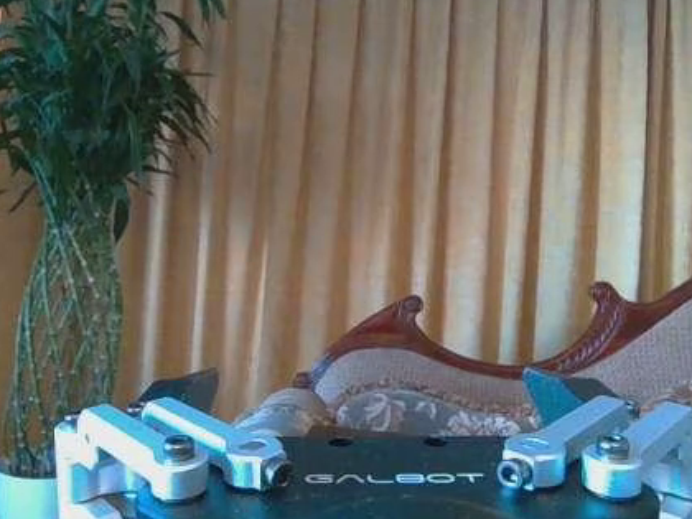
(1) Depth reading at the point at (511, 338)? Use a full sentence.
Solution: Relative to the camera, the point at (511, 338) sits at a depth of 2.47 m.
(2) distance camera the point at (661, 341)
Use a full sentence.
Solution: The estimated depth of the point at (661, 341) from the camera is 1.88 m.
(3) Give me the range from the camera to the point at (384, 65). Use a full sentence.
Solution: From the viewpoint of this photo, the point at (384, 65) is 2.52 m away.
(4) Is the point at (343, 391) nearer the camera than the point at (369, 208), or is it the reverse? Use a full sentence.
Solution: In the comparison between the point at (343, 391) and the point at (369, 208), the closer to the camera is the point at (343, 391).
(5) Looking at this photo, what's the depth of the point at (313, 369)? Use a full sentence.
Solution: The point at (313, 369) has a depth from the camera of 1.99 m.
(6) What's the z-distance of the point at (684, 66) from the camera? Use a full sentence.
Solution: From the viewpoint of this photo, the point at (684, 66) is 2.41 m away.
